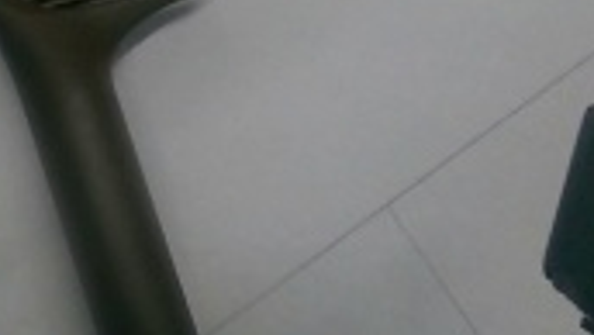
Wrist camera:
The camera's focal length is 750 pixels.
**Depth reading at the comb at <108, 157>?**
I'd say 5.6 inches.

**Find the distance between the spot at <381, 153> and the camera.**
Roughly 6.8 inches.

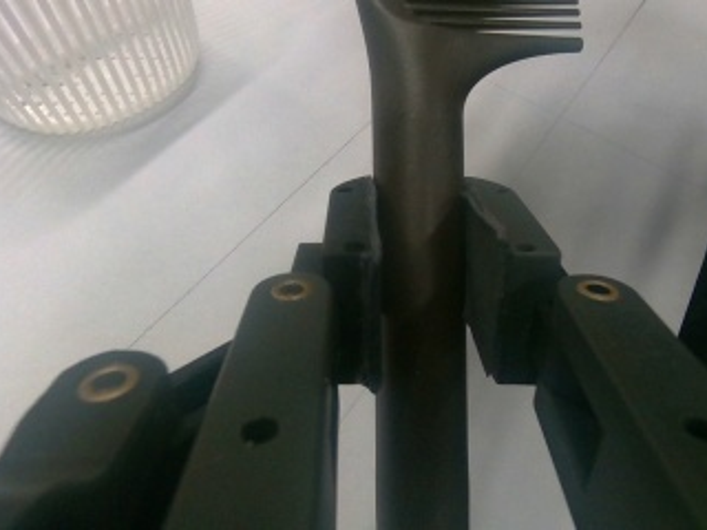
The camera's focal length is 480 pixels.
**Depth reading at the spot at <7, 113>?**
I'd say 10.1 inches.

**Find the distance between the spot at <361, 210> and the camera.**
Roughly 3.9 inches.

